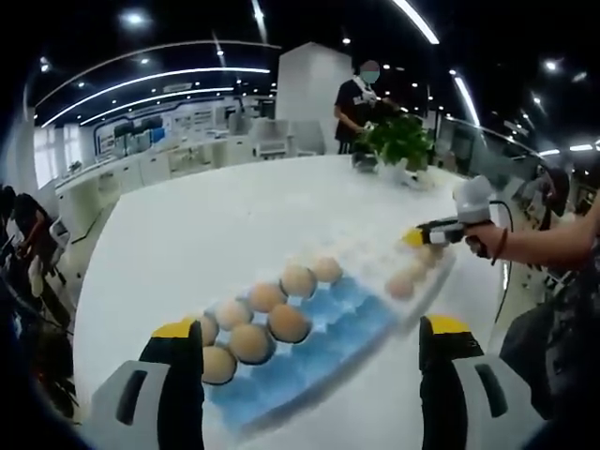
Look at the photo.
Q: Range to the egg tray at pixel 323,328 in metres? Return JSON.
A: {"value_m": 0.201}
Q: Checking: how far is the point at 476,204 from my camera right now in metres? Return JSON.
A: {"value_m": 0.237}
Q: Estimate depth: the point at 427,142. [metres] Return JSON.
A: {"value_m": 0.698}
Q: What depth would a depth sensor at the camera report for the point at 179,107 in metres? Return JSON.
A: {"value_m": 4.273}
